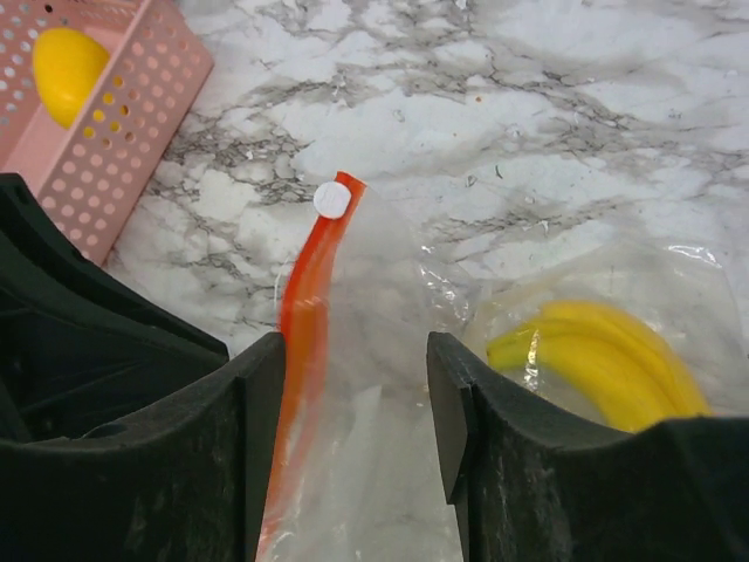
Suppose the lens is sharp at the distance of the yellow-orange oval plastic lemon. Is the curved yellow plastic banana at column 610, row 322 blurry from being behind the focus or in front of the focus?
A: in front of the focus B: behind the focus
A
If the camera image were accidentally flipped horizontally once, which side of the gripper would the curved yellow plastic banana be on, right or left?
A: right B: left
B
In a list sorted by decreasing x-coordinate, would an object exactly at the image centre come before or after the curved yellow plastic banana?
A: after B: before
A
Rebuilding this photo as paper cutout layers, should the curved yellow plastic banana be placed in front of the yellow-orange oval plastic lemon?
A: no B: yes
B
If I rotate the picture 90 degrees clockwise, is the gripper above or below the yellow-orange oval plastic lemon?
A: below B: above
A
